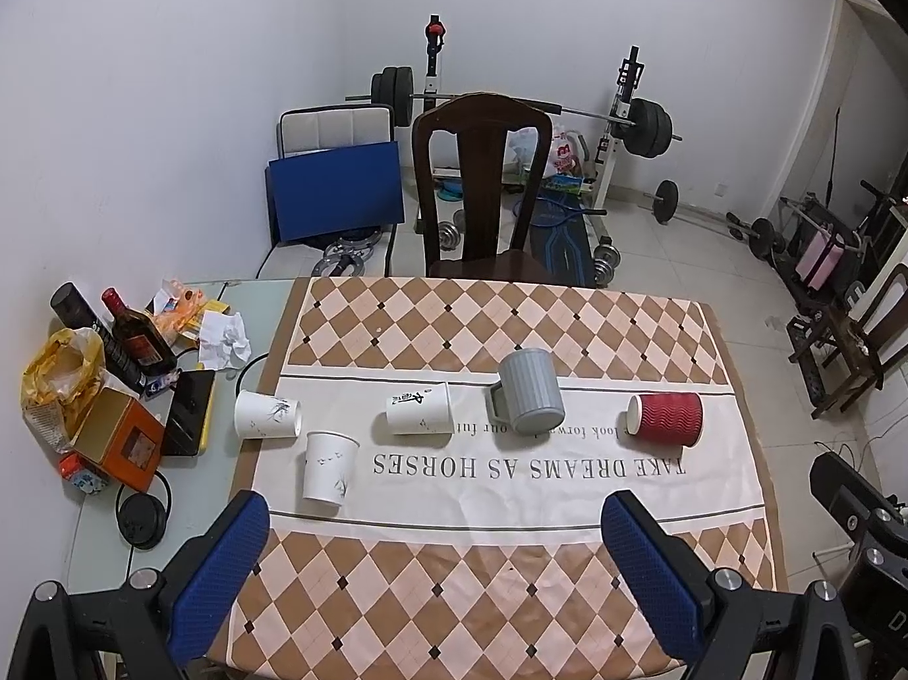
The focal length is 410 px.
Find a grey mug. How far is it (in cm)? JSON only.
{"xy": [526, 395], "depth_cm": 53.1}
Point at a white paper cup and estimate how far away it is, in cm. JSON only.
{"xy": [329, 452], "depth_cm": 49.2}
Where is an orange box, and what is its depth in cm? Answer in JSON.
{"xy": [120, 438], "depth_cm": 44.2}
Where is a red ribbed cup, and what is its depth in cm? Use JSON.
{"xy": [669, 417], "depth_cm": 51.8}
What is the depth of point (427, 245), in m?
1.216
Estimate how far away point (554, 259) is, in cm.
170.2
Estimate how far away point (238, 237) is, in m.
1.036
